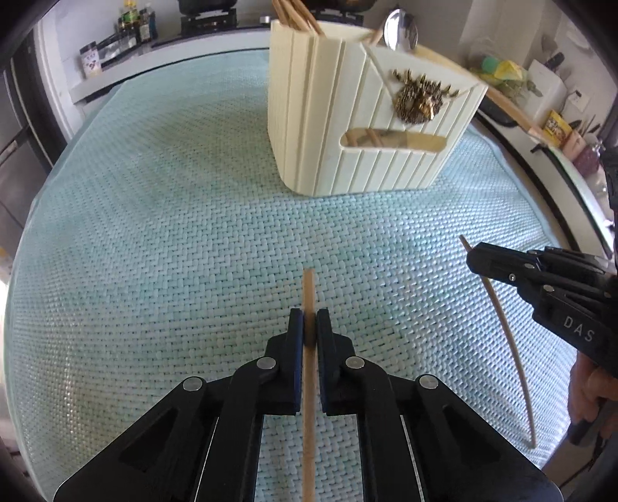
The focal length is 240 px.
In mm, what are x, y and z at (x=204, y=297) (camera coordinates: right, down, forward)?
(-66, 27, 142)

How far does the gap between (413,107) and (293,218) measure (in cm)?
12.3

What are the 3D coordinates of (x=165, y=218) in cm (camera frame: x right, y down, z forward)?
(-11.5, -3.0, 16.7)

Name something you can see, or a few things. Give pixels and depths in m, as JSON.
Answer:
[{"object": "pale green woven mat", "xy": [154, 251], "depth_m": 0.153}, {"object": "cream ribbed utensil holder", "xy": [347, 127], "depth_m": 0.147}]

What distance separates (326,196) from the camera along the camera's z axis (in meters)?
0.192

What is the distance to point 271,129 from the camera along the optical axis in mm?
206

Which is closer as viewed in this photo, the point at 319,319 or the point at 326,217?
the point at 319,319

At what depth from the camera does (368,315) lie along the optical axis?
0.146m

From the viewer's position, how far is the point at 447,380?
0.128 meters

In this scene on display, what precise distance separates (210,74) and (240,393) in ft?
1.622

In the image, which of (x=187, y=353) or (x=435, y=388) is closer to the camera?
(x=435, y=388)

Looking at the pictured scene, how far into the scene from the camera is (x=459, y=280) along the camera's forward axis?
167mm

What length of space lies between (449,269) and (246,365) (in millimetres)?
169

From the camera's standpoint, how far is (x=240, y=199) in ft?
0.598

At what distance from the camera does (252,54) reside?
404 millimetres

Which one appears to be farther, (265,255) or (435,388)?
(265,255)

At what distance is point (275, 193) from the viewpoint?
18.9 cm

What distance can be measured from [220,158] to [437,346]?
0.244 m
